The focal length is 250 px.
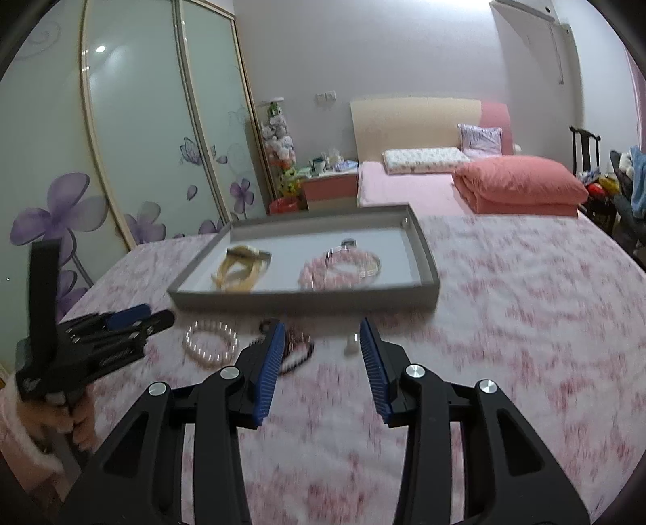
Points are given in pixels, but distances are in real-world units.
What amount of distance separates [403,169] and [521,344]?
1.66m

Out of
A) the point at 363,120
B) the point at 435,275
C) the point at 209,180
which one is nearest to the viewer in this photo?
the point at 435,275

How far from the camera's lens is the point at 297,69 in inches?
66.91

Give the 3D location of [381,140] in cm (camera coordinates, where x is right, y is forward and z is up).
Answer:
(49.6, 188.6, 102.4)

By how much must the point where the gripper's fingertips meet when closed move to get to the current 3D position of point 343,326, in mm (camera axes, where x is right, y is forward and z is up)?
(19, 106, -25)

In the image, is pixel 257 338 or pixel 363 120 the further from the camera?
pixel 363 120

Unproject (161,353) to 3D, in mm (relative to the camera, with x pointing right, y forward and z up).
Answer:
(-189, 233, -107)

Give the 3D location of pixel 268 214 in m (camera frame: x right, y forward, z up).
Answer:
(-0.520, 2.311, 0.457)

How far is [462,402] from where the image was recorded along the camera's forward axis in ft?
0.19

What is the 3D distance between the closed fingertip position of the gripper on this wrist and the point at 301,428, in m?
0.09

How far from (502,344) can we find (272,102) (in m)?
2.23

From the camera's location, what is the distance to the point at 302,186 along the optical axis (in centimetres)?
204.2

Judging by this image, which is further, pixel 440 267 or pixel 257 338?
pixel 440 267

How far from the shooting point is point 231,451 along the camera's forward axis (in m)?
0.04

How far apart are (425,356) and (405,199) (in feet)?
3.96

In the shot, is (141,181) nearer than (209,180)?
Yes

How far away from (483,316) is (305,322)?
0.593 ft

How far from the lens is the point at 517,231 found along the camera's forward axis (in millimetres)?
313

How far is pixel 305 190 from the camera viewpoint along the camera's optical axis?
1.98 meters

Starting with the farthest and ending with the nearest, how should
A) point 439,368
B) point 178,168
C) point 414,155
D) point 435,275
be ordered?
point 414,155 > point 178,168 > point 435,275 > point 439,368

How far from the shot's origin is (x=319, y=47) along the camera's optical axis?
155.6 centimetres

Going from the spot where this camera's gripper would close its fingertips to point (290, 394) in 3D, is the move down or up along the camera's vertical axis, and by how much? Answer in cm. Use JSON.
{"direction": "down", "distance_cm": 7.1}

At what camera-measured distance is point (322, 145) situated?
2.06 meters

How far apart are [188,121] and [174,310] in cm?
145.5

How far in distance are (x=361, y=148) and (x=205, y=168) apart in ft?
4.17

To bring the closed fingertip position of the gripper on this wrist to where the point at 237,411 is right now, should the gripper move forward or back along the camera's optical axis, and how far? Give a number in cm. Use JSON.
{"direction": "back", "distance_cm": 7.1}

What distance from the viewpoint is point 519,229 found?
315 mm
